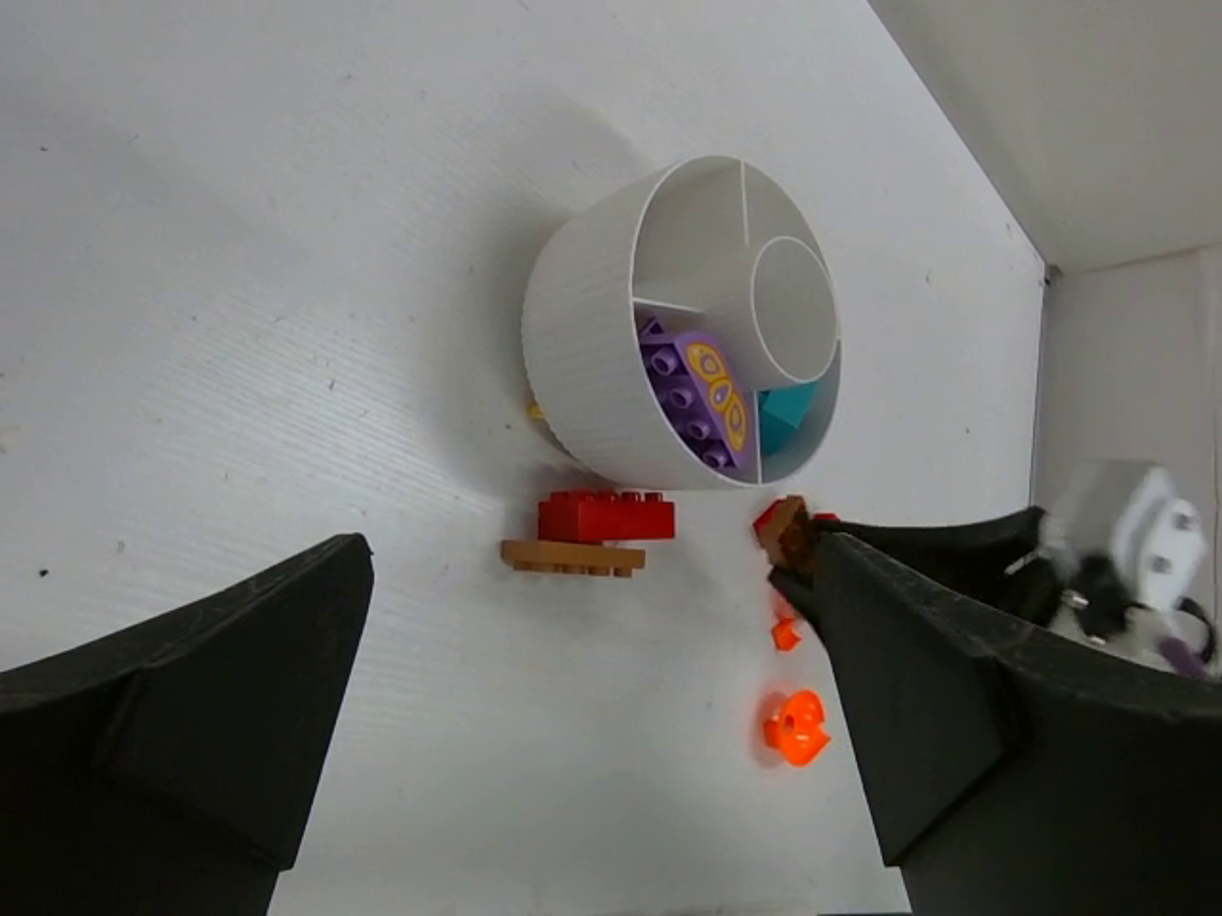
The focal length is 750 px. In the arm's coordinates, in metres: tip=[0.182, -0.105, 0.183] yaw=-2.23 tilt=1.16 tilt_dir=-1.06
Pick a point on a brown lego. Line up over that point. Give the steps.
Brown lego: at (524, 554)
Where the gripper would land: (288, 553)
Error right in the picture: about 0.097 m
Error up in the picture: about -0.001 m
Picture right, in the arm's axes = (cos(yaw), sin(yaw)) = (cos(-2.23), sin(-2.23)) = (-0.612, -0.790)
Picture up, in the arm's axes = (-sin(yaw), cos(yaw)) = (0.790, -0.612)
Move = error right * picture right + error up * picture up = 0.097 * (-0.612, -0.790) + (-0.001) * (0.790, -0.612) = (-0.060, -0.076) m
Target = tip + move = (0.182, -0.105) + (-0.060, -0.076) = (0.122, -0.181) m
Length of the move = sqrt((-0.060)^2 + (-0.076)^2) = 0.097 m
Lined up already (within 0.02 m)? 0.097 >= 0.02, so no
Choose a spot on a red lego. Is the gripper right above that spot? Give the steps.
Red lego: at (579, 516)
Where the gripper would land: (288, 553)
Error right in the picture: about 0.118 m
Error up in the picture: about 0.016 m
Picture right, in the arm's axes = (cos(yaw), sin(yaw)) = (cos(-2.23), sin(-2.23)) = (-0.612, -0.790)
Picture up, in the arm's axes = (-sin(yaw), cos(yaw)) = (0.790, -0.612)
Move = error right * picture right + error up * picture up = 0.118 * (-0.612, -0.790) + 0.016 * (0.790, -0.612) = (-0.060, -0.103) m
Target = tip + move = (0.182, -0.105) + (-0.060, -0.103) = (0.122, -0.208) m
Length of the move = sqrt((-0.060)^2 + (-0.103)^2) = 0.119 m
Lined up (within 0.02 m)? 0.119 >= 0.02, so no
